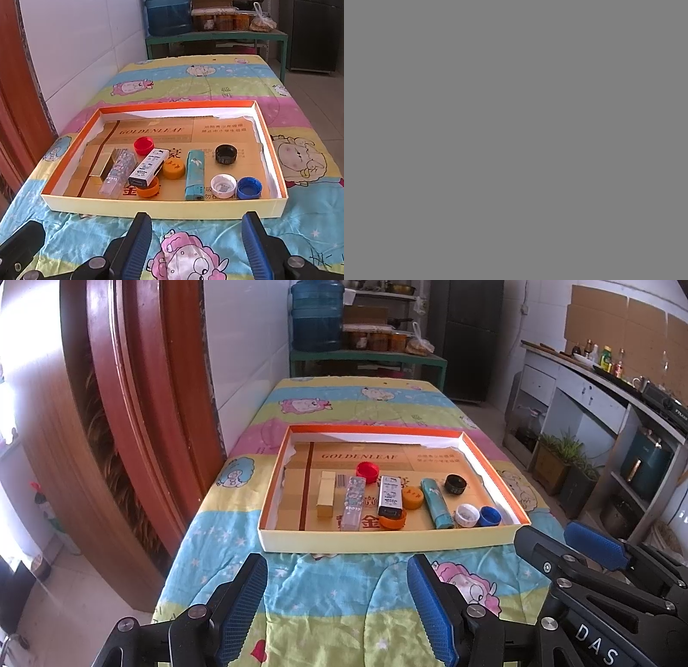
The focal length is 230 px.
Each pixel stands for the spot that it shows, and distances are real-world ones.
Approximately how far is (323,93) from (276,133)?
1727mm

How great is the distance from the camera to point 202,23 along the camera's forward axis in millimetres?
1215

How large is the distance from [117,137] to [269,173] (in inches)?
10.01

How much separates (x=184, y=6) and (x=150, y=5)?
0.638 feet

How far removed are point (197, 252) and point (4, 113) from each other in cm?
37.4

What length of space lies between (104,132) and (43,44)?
0.231m

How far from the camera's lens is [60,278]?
7.0 centimetres

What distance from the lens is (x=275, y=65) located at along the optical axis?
2.114 m

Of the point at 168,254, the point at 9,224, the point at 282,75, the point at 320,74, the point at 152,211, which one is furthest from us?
the point at 320,74

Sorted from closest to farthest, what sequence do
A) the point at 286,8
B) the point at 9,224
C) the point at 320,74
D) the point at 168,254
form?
the point at 168,254 → the point at 9,224 → the point at 286,8 → the point at 320,74

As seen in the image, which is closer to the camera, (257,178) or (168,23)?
(257,178)

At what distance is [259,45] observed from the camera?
207.2cm

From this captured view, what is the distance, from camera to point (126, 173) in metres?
0.303

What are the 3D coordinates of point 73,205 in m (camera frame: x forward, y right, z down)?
(0.259, -0.123, 0.078)

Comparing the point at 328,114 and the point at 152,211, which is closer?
the point at 152,211

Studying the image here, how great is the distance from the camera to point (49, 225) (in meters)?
0.259

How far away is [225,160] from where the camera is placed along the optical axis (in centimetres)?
30.4

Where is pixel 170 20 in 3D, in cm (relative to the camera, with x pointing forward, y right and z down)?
(120.9, -2.8, -68.5)

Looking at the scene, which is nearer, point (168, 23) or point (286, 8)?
point (168, 23)

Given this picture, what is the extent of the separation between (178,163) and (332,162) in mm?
228

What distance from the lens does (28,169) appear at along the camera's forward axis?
39.8 centimetres

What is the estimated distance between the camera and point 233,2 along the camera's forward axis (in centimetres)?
198.5

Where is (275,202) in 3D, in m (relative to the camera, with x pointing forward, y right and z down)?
(0.214, 0.105, 0.064)
